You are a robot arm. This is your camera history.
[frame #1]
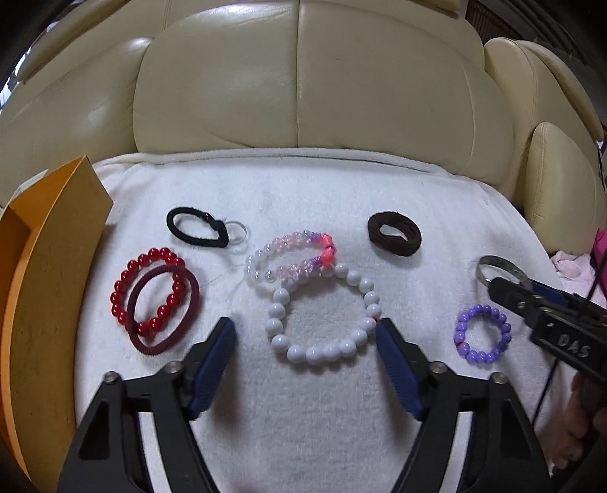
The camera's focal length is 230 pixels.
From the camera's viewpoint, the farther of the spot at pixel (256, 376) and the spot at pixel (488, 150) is the spot at pixel (488, 150).
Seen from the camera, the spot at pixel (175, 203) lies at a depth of 18 centimetres.
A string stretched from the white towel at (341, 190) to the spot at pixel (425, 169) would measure 15 centimetres.
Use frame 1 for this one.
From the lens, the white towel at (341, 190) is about 21 centimetres away.
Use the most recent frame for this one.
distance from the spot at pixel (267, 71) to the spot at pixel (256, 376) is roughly 29 centimetres
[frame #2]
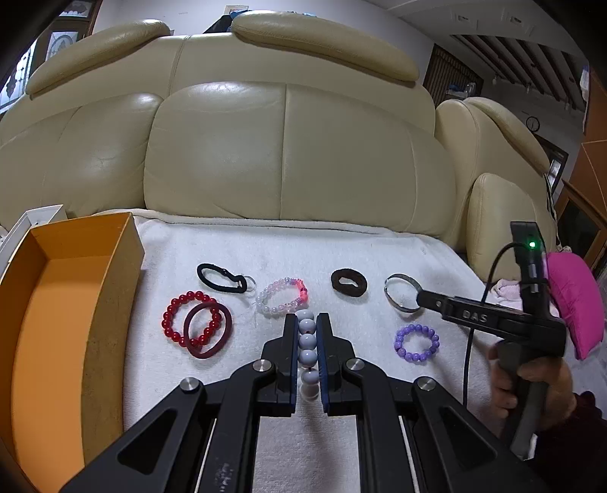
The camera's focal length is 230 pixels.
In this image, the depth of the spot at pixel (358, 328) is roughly 24 centimetres.
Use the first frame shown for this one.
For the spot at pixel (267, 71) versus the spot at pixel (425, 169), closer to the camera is the spot at pixel (267, 71).
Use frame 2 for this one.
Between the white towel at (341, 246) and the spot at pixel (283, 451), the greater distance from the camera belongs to the white towel at (341, 246).
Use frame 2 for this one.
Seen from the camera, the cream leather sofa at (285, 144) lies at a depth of 33 centimetres.
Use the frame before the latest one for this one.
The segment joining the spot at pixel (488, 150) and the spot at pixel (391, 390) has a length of 41 centimetres.
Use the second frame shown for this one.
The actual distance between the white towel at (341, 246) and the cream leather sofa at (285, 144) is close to 18 centimetres.
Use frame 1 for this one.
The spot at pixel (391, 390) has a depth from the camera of 11 centimetres.
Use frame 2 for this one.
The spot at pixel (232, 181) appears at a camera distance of 33 centimetres.
